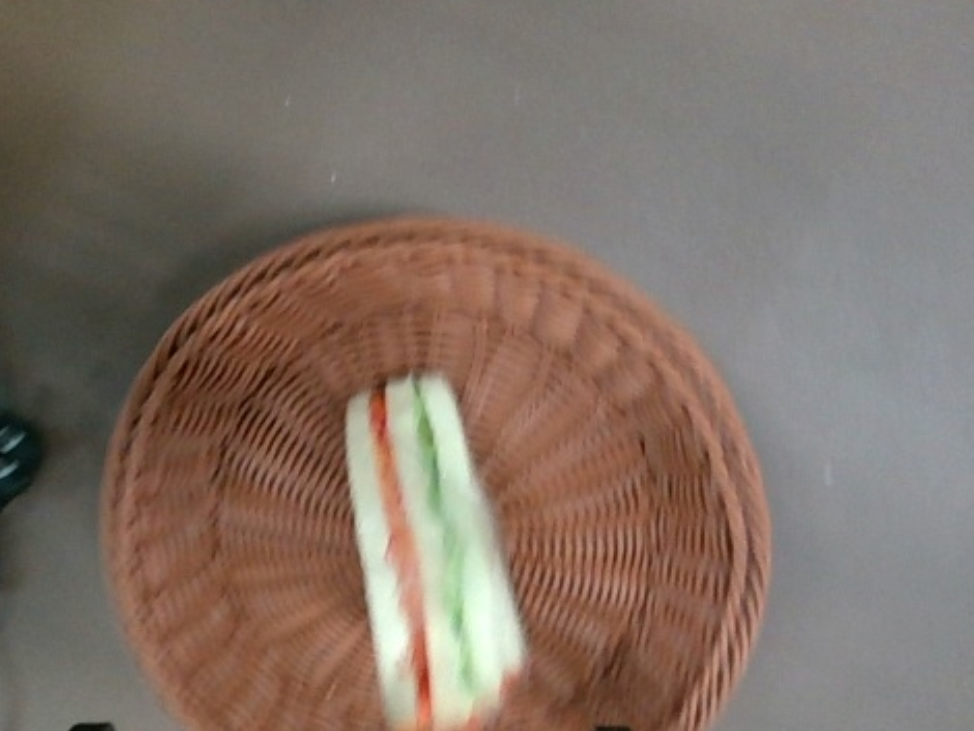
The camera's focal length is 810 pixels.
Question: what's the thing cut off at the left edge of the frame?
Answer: It's a dark, shiny, rounded object, but too little of it shows to say what it is.

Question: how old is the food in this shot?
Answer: Can't tell from a photo.

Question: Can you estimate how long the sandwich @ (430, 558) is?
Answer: Around 15.0 cm long.

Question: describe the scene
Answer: A round brown woven basket sits on a plain grey surface with a sandwich-like item inside it, showing white layers with red and green fillings. A dark, shiny object is partly visible at the left edge. The image is a bit blurry, and small dark tips show at the bottom edge.

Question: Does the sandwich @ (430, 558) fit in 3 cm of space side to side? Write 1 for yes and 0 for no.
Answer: 0

